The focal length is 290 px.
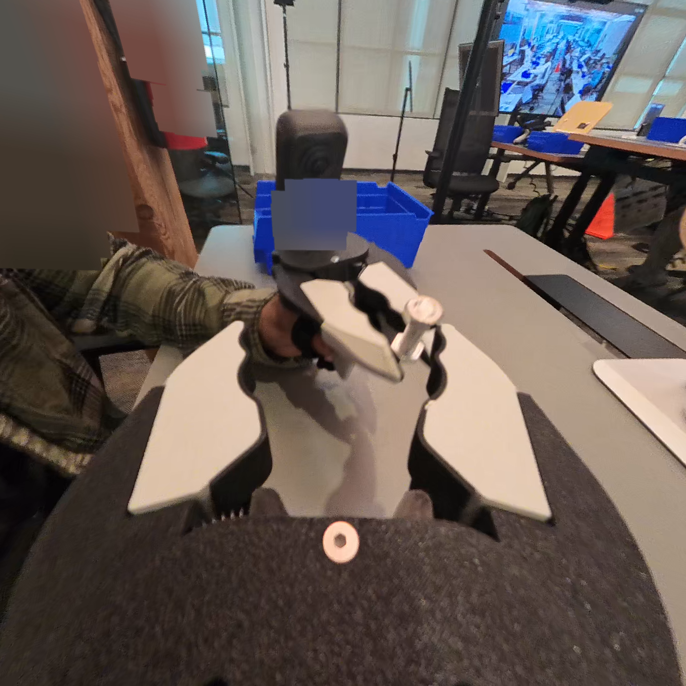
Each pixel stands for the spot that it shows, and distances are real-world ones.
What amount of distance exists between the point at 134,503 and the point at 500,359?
39.3cm

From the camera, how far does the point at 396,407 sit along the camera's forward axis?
0.301 metres

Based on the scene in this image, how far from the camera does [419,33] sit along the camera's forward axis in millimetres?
3892

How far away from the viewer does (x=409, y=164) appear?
191.18 inches

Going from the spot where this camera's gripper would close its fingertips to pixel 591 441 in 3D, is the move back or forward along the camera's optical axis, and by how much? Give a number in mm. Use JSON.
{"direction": "forward", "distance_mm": 140}

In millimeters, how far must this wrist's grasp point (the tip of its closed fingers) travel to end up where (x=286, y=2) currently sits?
3697

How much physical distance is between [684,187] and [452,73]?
4393 millimetres

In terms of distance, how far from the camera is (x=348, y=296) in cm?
19.0

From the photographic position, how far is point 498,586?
0.045 metres

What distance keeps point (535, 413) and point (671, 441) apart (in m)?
0.348

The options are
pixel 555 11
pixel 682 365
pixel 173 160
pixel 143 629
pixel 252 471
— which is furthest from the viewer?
pixel 555 11

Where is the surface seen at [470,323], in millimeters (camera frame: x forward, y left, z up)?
(422, -187, 28)

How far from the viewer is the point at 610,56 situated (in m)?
3.317

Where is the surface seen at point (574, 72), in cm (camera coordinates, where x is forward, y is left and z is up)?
(335.5, -269.6, 315.0)

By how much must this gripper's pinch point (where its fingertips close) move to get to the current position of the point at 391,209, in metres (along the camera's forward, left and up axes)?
(0.475, -0.103, 0.278)

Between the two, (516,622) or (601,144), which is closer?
(516,622)

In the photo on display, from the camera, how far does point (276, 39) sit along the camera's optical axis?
3.541 metres

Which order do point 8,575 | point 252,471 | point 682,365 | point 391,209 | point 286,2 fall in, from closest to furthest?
point 252,471, point 8,575, point 682,365, point 391,209, point 286,2

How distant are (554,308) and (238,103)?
4.764m

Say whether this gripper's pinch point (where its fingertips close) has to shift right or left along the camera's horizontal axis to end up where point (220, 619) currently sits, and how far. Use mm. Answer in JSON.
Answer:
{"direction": "left", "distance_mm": 17}

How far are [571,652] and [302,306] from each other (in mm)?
167

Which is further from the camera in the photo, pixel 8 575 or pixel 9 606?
pixel 8 575

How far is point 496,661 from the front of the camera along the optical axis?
3.8cm

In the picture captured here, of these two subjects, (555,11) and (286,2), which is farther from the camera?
(555,11)

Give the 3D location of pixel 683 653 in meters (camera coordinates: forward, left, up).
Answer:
(0.175, -0.207, -0.189)

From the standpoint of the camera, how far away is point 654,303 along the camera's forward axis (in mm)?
1994

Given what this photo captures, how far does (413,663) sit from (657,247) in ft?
9.533
